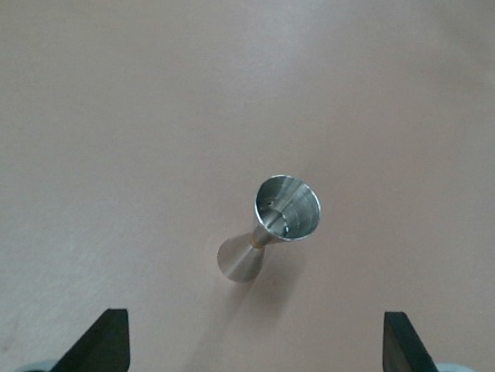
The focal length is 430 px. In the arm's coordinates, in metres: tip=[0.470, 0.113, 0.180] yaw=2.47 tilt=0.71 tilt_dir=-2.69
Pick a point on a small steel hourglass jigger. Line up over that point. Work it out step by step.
Small steel hourglass jigger: pixel (271, 238)
Where the gripper would land: (182, 366)
Gap right in the picture ≈ 0.036 m
Gap up in the picture ≈ 0.070 m
Picture right, in the arm's axes = (cos(yaw), sin(yaw)) = (cos(2.47), sin(2.47)) = (-0.783, 0.622)
Picture up, in the arm's axes = (-sin(yaw), cos(yaw)) = (-0.622, -0.783)
Move = gap right · picture right + gap up · picture up = 0.036 · (-0.783, 0.622) + 0.070 · (-0.622, -0.783) = (-0.072, -0.032) m
New position = tip + move = (0.470, 0.113) + (-0.072, -0.032) = (0.398, 0.081) m
Length of the move = √((-0.072)² + (-0.032)²) = 0.079 m
Lined up before the move (within 0.02 m)? 0.079 ≥ 0.02, so no
